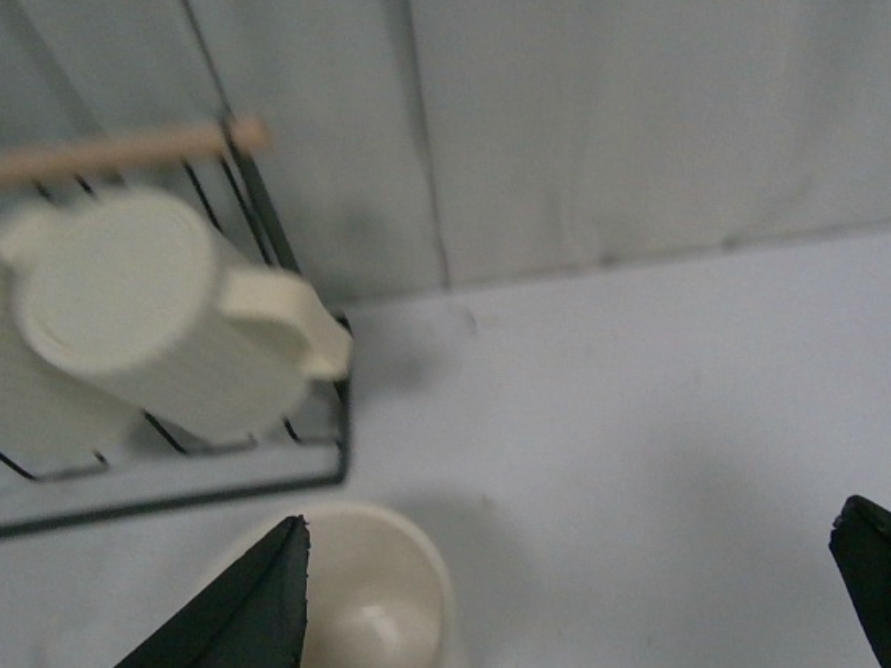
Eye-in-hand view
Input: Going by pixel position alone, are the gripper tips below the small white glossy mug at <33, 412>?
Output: yes
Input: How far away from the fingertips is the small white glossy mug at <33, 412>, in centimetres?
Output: 24.5
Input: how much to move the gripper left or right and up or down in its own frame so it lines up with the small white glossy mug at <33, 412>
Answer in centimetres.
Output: left by 19.1, down by 7.0
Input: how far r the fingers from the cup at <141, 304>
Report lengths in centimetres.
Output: 18.1
